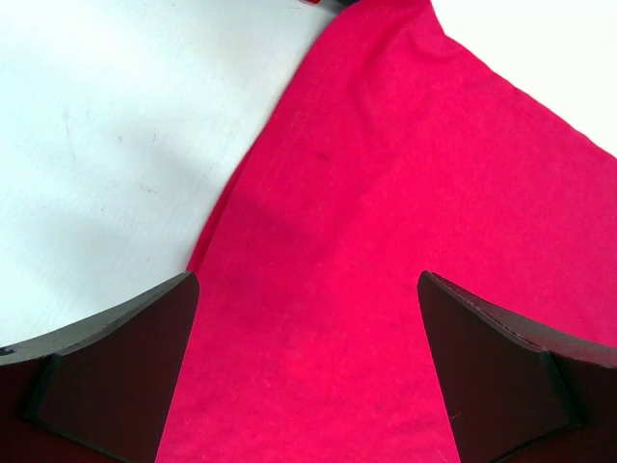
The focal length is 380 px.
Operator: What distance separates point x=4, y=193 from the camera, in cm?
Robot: ~21.4 centimeters.
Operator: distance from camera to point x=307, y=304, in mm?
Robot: ~257 millimeters.
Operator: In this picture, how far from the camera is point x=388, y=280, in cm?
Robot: ~27.3 centimeters.
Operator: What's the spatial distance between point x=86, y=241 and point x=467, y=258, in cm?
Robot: ~26.3 centimeters.
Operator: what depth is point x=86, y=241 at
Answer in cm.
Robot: ~22.4 centimeters.
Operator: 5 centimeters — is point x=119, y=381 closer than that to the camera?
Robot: No.
